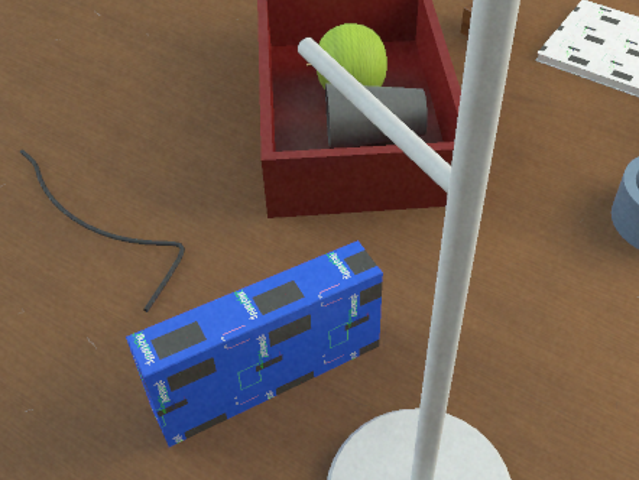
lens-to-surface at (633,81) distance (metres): 0.866
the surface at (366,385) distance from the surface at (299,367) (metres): 0.058
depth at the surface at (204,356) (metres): 0.534
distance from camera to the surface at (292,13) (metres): 0.910
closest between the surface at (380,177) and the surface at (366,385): surface at (366,385)
